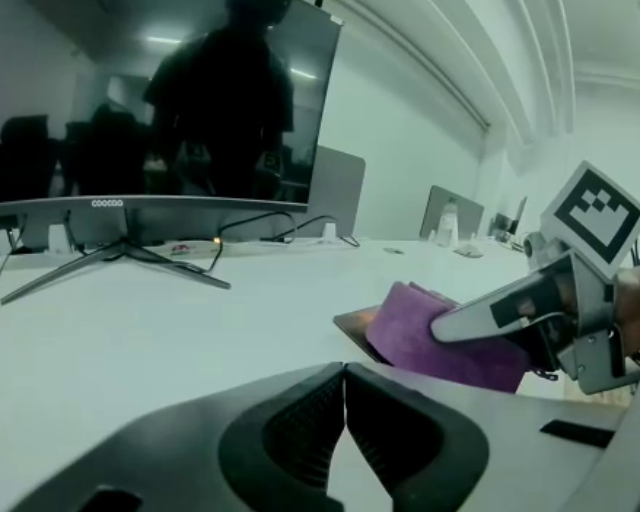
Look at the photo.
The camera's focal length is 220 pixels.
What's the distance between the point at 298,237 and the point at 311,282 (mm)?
Estimated: 231 millimeters.
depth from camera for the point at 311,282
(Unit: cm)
Close to 36.1 centimeters.
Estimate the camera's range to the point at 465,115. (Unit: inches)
The depth is 50.0 inches.
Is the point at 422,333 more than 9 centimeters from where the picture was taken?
yes
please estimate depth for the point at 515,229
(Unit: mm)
The depth is 1542 millimeters.
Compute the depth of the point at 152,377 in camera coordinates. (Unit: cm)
14.4 centimeters, roughly.
